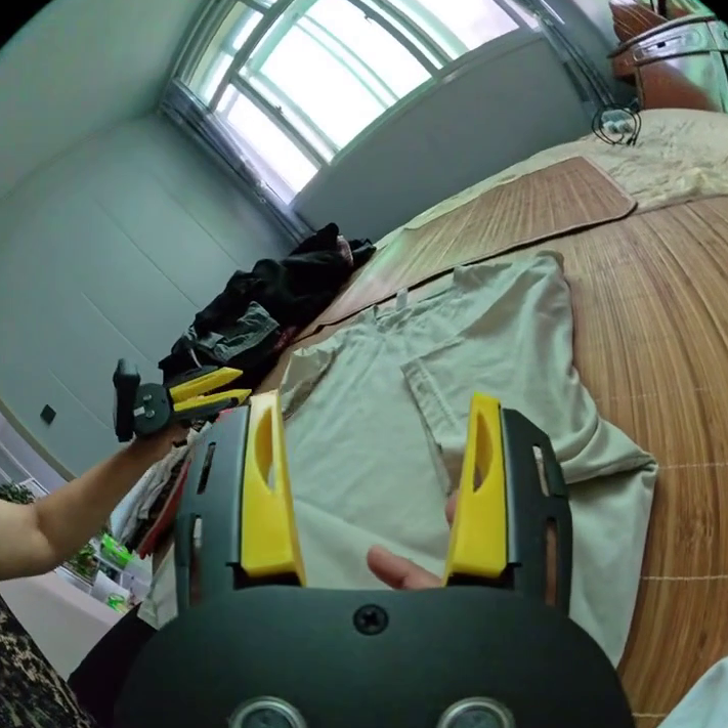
Input: Is pixel (148, 243) set back farther from the camera than pixel (417, 314)? Yes or no?
Output: Yes
Input: What is the distance between the camera and pixel (264, 240)?
Output: About 2.608 m
Input: Could you check if pixel (464, 347) is closer to the camera than 0.56 m? Yes or no?
Output: Yes
Input: What is the depth value of pixel (324, 490)?
Output: About 0.286 m
Input: Pixel (417, 314) to pixel (324, 490), how far?
Output: About 0.301 m
Input: From this vantage point, how far off is pixel (353, 470)?
Output: About 0.280 m
